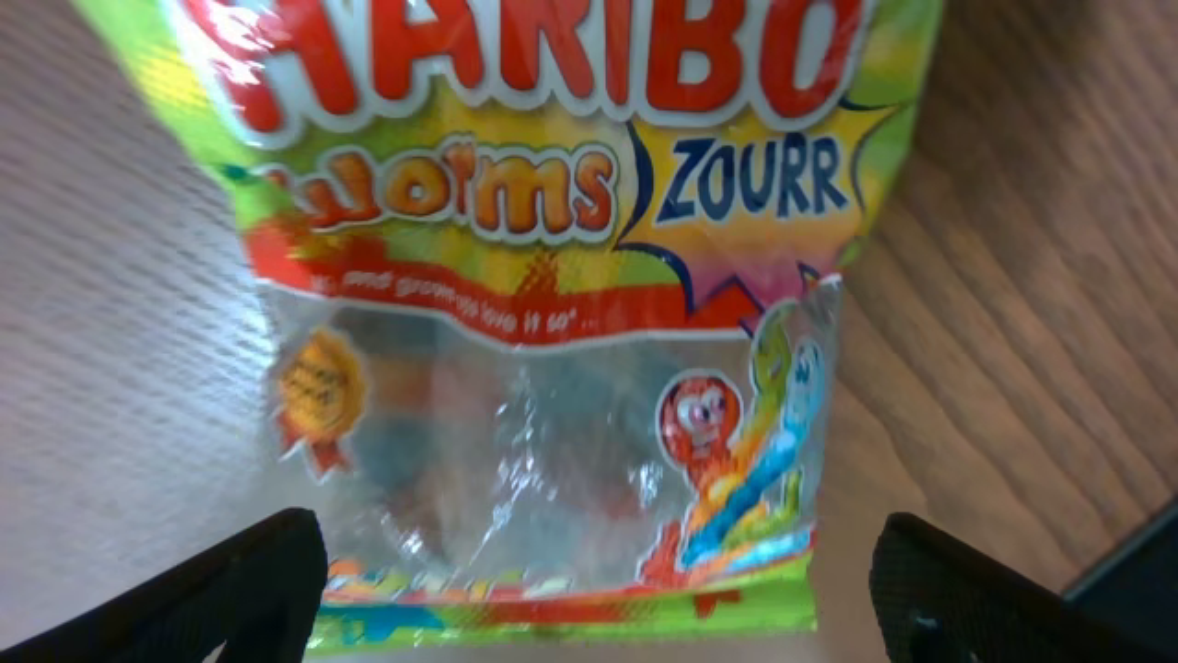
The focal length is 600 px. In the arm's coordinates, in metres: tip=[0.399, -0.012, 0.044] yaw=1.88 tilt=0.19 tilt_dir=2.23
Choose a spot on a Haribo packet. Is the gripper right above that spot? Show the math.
Haribo packet: at (554, 185)
Going straight down, the gripper lands at: (569, 469)
Gap right in the picture ≈ -0.001 m
Gap up in the picture ≈ 0.053 m
Picture right, in the arm's axes = (cos(yaw), sin(yaw)) = (cos(1.88), sin(1.88)) = (-0.304, 0.953)
Picture up, in the arm's axes = (-sin(yaw), cos(yaw)) = (-0.953, -0.304)
Move = gap right × picture right + gap up × picture up = -0.001 × (-0.304, 0.953) + 0.053 × (-0.953, -0.304) = (-0.050, -0.017) m
New position = tip + move = (0.399, -0.012) + (-0.050, -0.017) = (0.349, -0.029) m
Length of the move = √((-0.050)² + (-0.017)²) = 0.053 m
Lined up (within 0.02 m)? 0.053 ≥ 0.02, so no
